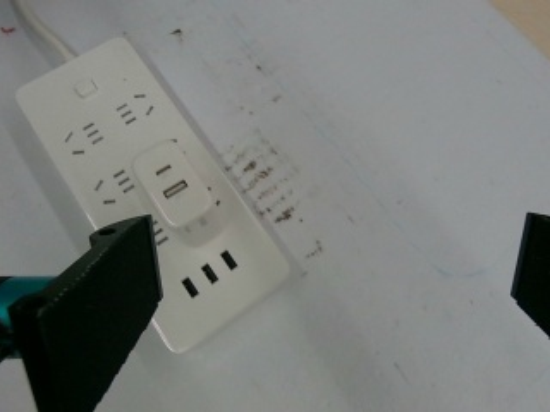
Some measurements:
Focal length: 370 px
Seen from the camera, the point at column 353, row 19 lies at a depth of 31.8 cm.
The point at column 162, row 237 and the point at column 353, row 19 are 24.1 cm apart.
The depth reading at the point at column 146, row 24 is 31.6 cm.
